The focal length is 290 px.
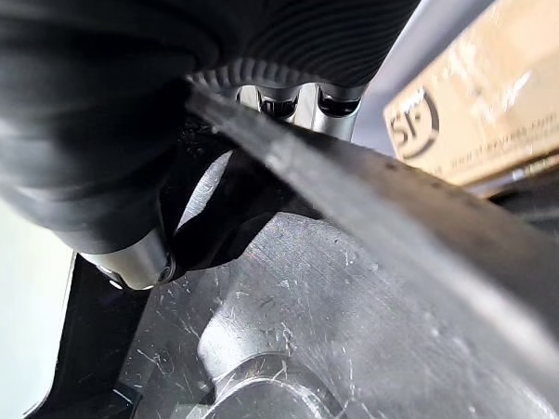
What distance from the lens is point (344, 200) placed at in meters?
0.082

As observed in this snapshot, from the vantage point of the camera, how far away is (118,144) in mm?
60

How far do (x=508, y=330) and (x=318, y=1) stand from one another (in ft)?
0.267

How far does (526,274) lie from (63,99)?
103mm

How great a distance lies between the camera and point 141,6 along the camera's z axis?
4.7cm

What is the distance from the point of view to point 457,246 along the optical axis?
7.3 centimetres

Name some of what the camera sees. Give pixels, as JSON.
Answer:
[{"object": "cardboard box", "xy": [497, 79]}]

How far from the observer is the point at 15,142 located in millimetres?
50

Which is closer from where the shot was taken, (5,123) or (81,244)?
(5,123)

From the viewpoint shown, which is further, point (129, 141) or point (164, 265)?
point (164, 265)

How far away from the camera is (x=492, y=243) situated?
7.7 centimetres

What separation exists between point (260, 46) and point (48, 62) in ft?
0.143

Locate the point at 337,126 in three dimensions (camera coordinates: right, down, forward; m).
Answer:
(0.024, -0.034, 0.125)

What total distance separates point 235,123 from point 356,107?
5.7 centimetres

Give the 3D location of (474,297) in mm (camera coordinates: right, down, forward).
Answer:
(44, 20, 69)

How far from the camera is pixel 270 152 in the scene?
0.089 metres

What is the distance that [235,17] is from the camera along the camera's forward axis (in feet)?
0.189
